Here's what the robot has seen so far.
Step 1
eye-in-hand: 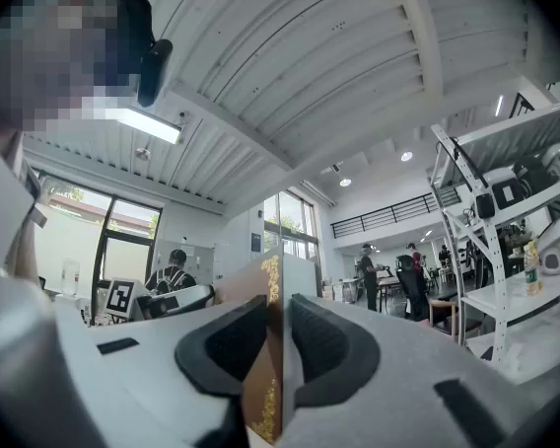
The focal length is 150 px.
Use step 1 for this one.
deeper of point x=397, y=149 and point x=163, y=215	point x=397, y=149
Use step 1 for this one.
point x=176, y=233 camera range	2.45 m
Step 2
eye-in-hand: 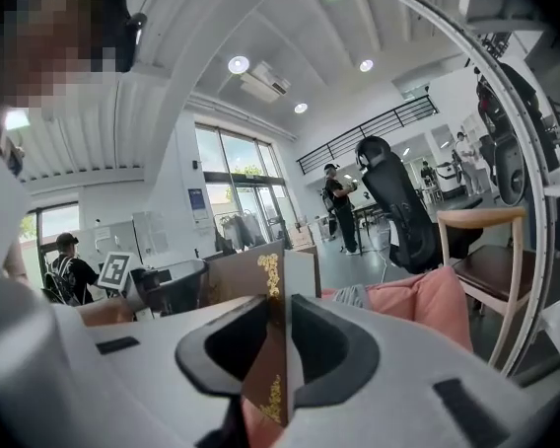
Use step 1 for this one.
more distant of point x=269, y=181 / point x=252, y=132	point x=269, y=181
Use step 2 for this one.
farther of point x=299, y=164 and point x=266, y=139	point x=299, y=164
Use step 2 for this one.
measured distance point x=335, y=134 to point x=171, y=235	6.67 m
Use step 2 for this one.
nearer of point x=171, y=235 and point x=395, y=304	point x=395, y=304
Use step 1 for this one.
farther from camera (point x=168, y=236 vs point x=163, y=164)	point x=168, y=236
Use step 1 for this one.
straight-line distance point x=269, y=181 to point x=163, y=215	2.06 m
